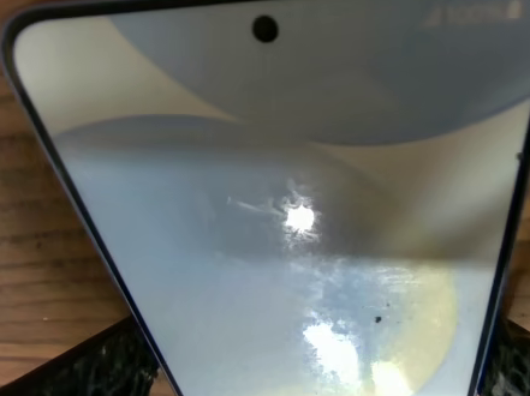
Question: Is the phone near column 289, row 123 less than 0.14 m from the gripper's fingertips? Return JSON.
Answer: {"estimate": true}

